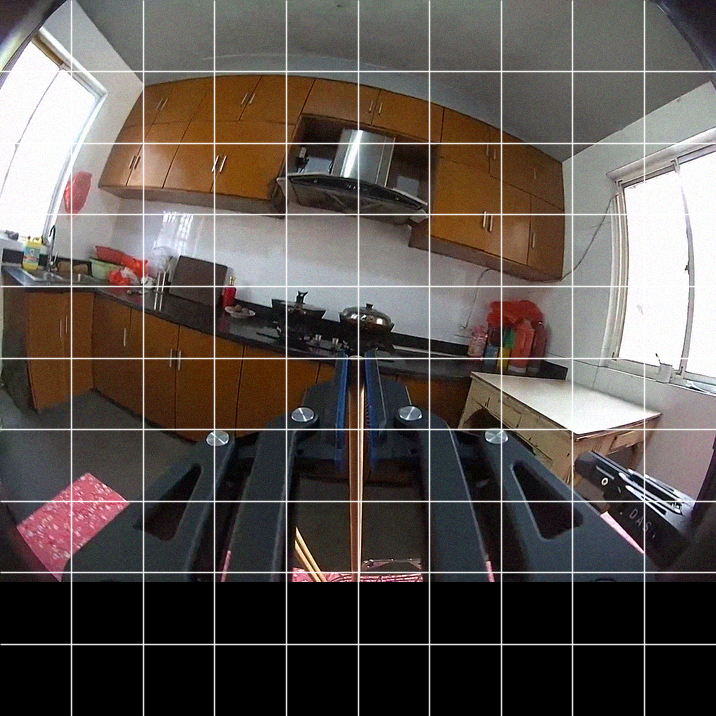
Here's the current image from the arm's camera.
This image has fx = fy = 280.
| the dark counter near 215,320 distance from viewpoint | 1.37 meters. |
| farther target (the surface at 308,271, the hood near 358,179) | The surface at 308,271. |
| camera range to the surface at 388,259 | 1.86 meters. |
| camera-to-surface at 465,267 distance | 1.91 meters. |
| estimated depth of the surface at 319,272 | 1.82 meters. |
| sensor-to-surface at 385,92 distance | 1.49 meters. |
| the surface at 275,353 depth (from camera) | 1.23 meters. |
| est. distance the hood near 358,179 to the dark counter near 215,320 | 1.08 meters. |
